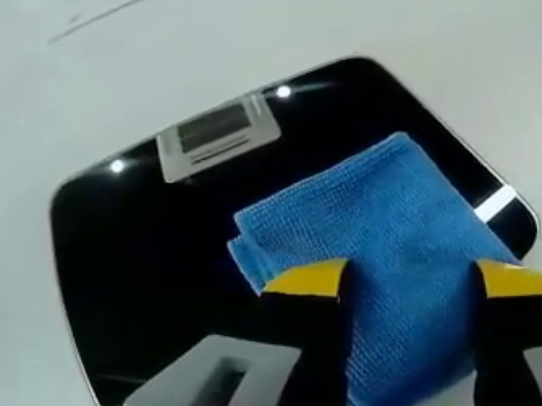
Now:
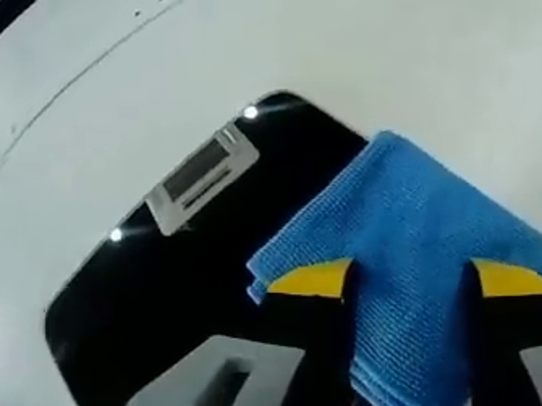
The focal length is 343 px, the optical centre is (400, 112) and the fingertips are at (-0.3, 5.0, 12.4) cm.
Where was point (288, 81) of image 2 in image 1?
[365, 52]
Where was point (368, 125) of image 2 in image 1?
[434, 110]
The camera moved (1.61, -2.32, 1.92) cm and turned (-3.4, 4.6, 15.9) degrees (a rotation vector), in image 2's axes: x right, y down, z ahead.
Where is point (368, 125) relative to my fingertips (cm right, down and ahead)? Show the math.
Match in image 1: (434, 110)
Lens distortion: small
Without the rotation = (434, 110) rotated by (3.4, -4.6, -15.9) degrees = (402, 84)
Parallax in y = 84 - 125 = -41 px
Pixels from centre = 84 - 112 = -28 px
Depth = (focal length · move down - pixels from centre · move ahead) / parallax = (343 · (-2.32) - (-28) · 1.92) / (-41) = (-795.76 - (-53.76)) / (-41) = -742 / (-41) = 18.1 cm
Right of the camera = (x - centre x) · depth / focal length = (368 - 400) · 18.1 / 343 = -1.7 cm
Down from the camera = (y - centre y) · depth / focal length = (125 - 112) · 18.1 / 343 = 0.7 cm
Offset = (right, down, depth) - fingertips = (-1.7, 0.7, 18.1) - (-0.3, 5.0, 12.4) = (-1.4, -4.3, 5.7) cm
Between the fingers? no
